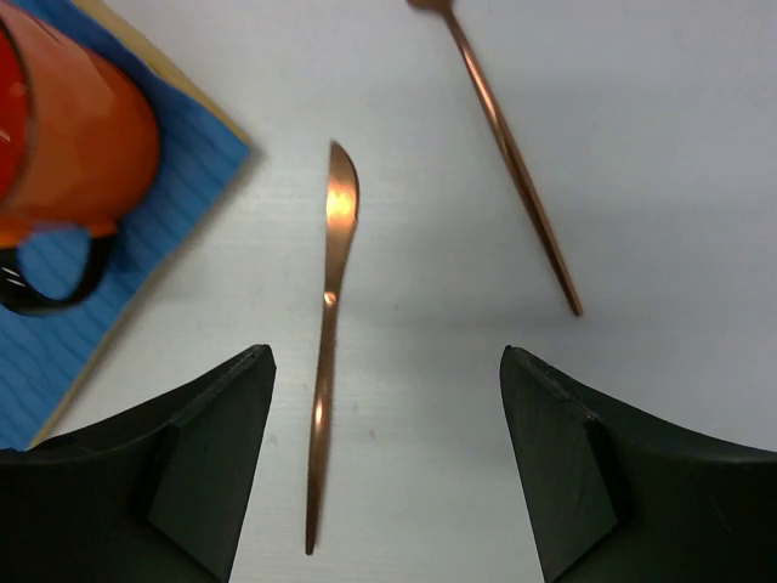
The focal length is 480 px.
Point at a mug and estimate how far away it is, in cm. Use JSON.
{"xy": [79, 132], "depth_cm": 16.9}
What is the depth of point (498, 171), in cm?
22.5
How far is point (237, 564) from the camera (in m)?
0.259
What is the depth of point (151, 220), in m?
0.227
